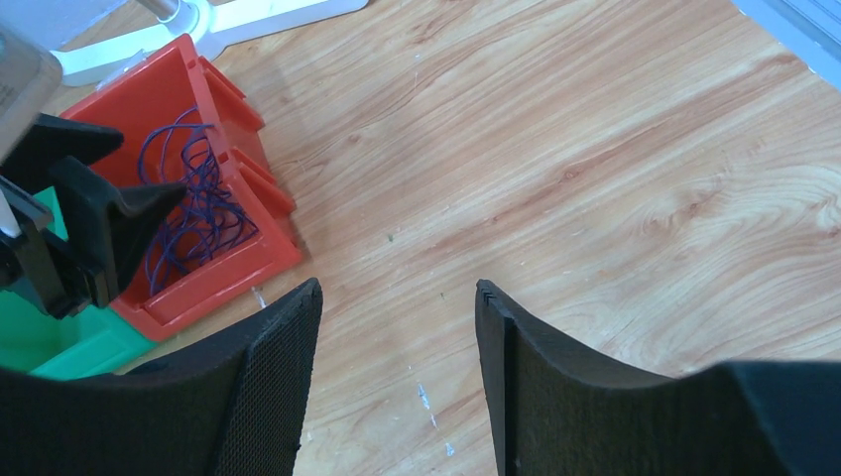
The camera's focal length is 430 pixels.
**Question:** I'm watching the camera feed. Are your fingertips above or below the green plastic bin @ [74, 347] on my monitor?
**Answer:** Above.

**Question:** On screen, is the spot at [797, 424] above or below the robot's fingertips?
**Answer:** Below.

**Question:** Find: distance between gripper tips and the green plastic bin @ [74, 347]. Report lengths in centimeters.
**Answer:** About 26.9 centimeters.

